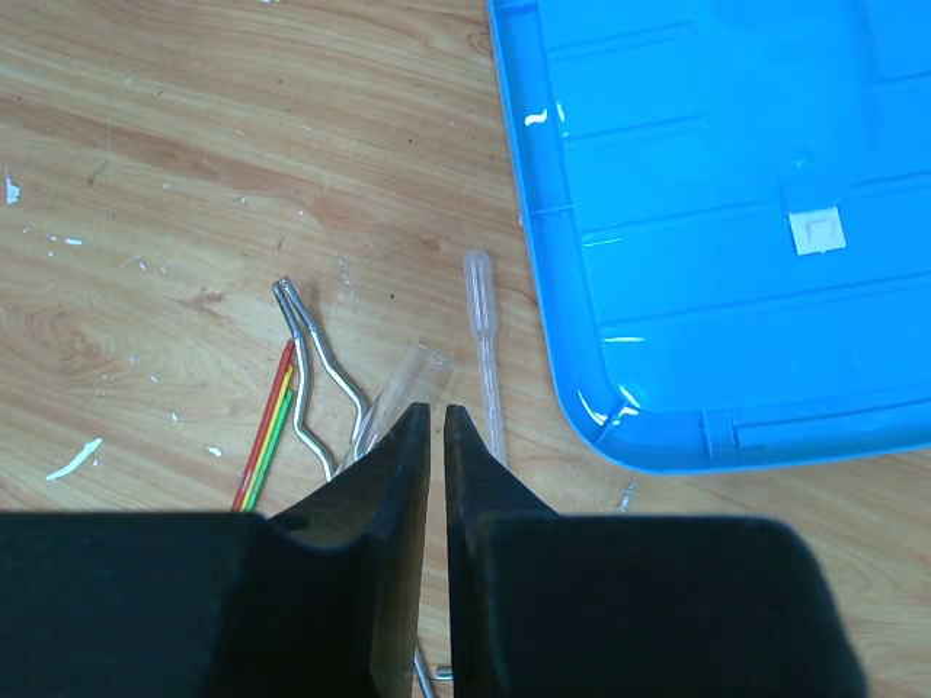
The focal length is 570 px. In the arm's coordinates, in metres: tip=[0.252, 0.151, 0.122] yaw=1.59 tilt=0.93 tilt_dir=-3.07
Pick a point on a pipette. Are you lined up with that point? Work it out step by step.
Pipette: pixel (480, 349)
Spot straight below the gripper: (464, 403)
Gap right in the image ≈ 0.007 m
Gap up in the image ≈ 0.024 m
Image right, in the arm's axes = (cos(yaw), sin(yaw)) = (cos(1.59), sin(1.59)) = (-0.019, 1.000)
Image up, in the arm's axes = (-sin(yaw), cos(yaw)) = (-1.000, -0.019)
Move = gap right × image right + gap up × image up = 0.007 × (-0.019, 1.000) + 0.024 × (-1.000, -0.019) = (-0.024, 0.007) m
Target = tip + move = (0.252, 0.151) + (-0.024, 0.007) = (0.228, 0.158) m
Length of the move = √((-0.024)² + 0.007²) = 0.025 m
Lined up (within 0.02 m)? 0.025 ≥ 0.02, so no
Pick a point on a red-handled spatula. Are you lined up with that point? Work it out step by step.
Red-handled spatula: pixel (275, 388)
Spot straight below the gripper: (464, 403)
Gap right in the image ≈ -0.088 m
Gap up in the image ≈ 0.006 m
Image right, in the arm's axes = (cos(yaw), sin(yaw)) = (cos(1.59), sin(1.59)) = (-0.019, 1.000)
Image up, in the arm's axes = (-sin(yaw), cos(yaw)) = (-1.000, -0.019)
Move = gap right × image right + gap up × image up = -0.088 × (-0.019, 1.000) + 0.006 × (-1.000, -0.019) = (-0.004, -0.088) m
Target = tip + move = (0.252, 0.151) + (-0.004, -0.088) = (0.248, 0.063) m
Length of the move = √((-0.004)² + (-0.088)²) = 0.088 m
Lined up (within 0.02 m)? 0.088 ≥ 0.02, so no
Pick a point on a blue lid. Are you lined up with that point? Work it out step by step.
Blue lid: pixel (728, 218)
Spot straight below the gripper: (464, 403)
Gap right in the image ≈ 0.115 m
Gap up in the image ≈ 0.079 m
Image right, in the arm's axes = (cos(yaw), sin(yaw)) = (cos(1.59), sin(1.59)) = (-0.019, 1.000)
Image up, in the arm's axes = (-sin(yaw), cos(yaw)) = (-1.000, -0.019)
Move = gap right × image right + gap up × image up = 0.115 × (-0.019, 1.000) + 0.079 × (-1.000, -0.019) = (-0.081, 0.113) m
Target = tip + move = (0.252, 0.151) + (-0.081, 0.113) = (0.171, 0.264) m
Length of the move = √((-0.081)² + 0.113²) = 0.139 m
Lined up (within 0.02 m)? 0.139 ≥ 0.02, so no
